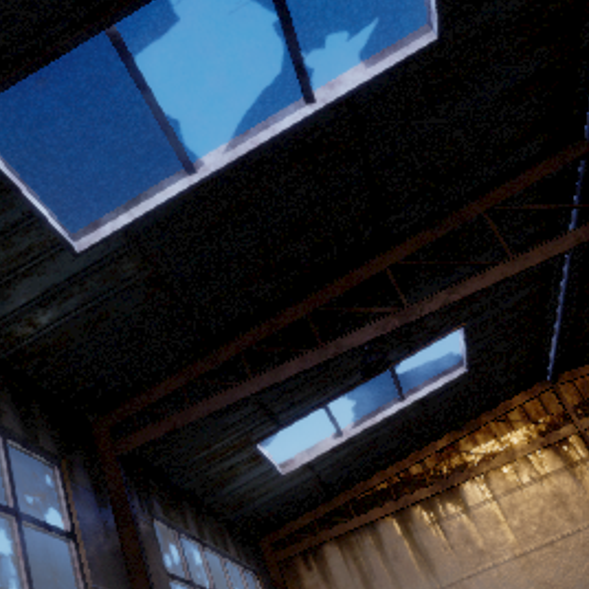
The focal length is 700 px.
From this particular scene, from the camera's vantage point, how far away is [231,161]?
7727 mm

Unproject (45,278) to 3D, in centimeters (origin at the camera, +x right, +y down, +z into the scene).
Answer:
(-269, -12, 774)

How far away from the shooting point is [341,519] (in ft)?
53.3

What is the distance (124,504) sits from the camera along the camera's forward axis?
9.14 metres

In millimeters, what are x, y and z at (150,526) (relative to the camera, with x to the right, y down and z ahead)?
(-2174, 3516, 10140)

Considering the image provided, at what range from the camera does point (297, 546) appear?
52.9 ft

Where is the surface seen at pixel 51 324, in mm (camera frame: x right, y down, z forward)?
(-2826, 400, 8257)

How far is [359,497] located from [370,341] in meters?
8.30

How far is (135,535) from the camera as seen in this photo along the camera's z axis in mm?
8857

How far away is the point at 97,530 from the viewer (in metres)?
8.39

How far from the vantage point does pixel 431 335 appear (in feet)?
41.3

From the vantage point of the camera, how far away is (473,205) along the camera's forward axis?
33.4 feet

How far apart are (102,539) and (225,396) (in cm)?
250

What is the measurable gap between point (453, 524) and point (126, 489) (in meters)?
9.17

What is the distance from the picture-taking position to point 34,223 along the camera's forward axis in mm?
7197
